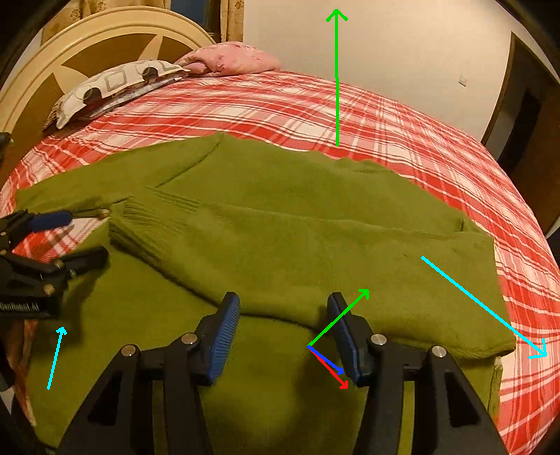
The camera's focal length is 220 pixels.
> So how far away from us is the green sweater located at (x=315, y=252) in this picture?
15.6 cm
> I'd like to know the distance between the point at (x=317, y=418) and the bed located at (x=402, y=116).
84.8 cm
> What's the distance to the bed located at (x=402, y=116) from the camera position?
58.8 cm
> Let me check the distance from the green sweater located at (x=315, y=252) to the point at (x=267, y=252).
3.5 cm
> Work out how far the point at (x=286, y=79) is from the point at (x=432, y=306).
95.3 cm
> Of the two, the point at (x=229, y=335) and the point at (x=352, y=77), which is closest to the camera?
The point at (x=229, y=335)
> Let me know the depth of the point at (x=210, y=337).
7.8 cm
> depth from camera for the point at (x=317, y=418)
8.5 cm
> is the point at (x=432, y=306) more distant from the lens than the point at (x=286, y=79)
No
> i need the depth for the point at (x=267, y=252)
15.1 cm
